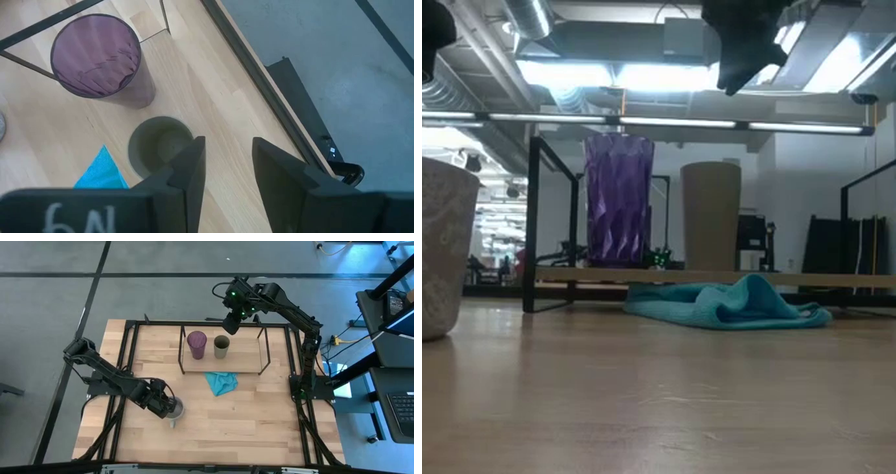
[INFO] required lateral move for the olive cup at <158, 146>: left
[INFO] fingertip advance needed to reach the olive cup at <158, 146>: 21.8 centimeters
